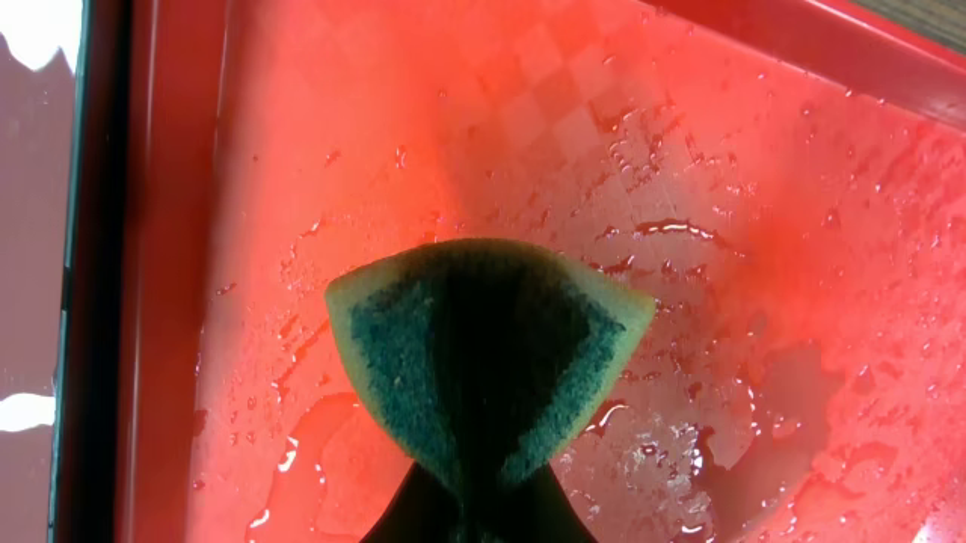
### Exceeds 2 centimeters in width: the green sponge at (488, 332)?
yes

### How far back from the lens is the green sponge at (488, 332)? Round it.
8 centimeters

